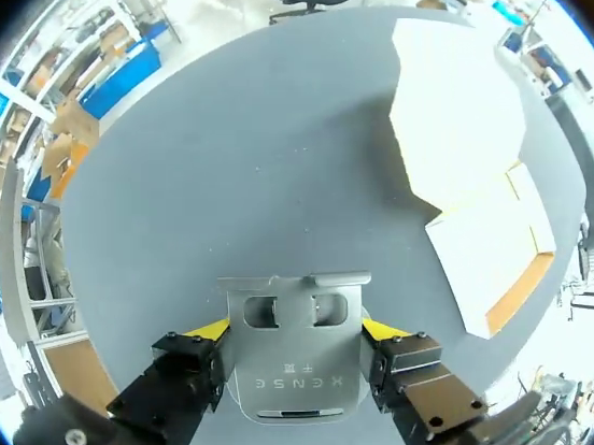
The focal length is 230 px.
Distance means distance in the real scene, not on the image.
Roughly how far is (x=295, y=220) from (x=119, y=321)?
281 millimetres

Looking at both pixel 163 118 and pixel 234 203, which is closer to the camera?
pixel 234 203

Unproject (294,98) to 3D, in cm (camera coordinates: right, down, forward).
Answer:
(-0.3, -16.2, 26.3)

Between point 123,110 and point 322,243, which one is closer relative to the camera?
point 322,243

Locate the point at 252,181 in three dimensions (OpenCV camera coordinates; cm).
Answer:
(-4.9, -4.6, 24.4)

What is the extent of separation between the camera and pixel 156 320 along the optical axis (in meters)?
0.22

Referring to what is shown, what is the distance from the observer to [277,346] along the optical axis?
0.10 meters

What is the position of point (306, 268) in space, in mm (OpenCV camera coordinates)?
(9, 45, 223)

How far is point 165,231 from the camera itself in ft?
0.79

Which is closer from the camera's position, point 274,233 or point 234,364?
point 234,364

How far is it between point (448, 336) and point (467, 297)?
56 millimetres

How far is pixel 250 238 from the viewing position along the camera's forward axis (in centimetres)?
23.2

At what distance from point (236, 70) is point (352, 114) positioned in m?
0.19

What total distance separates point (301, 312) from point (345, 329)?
2.3cm

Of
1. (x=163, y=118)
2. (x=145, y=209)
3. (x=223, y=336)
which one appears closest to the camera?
(x=223, y=336)

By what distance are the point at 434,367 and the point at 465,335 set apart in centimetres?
21.9

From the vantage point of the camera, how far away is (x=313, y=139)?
249 mm

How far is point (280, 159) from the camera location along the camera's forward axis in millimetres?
246

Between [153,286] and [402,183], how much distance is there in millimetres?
318

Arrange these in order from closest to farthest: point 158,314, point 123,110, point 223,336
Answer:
point 223,336 < point 158,314 < point 123,110

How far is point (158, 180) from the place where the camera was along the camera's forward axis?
10.03 inches

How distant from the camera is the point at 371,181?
235 millimetres

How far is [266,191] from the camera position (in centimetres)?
24.0
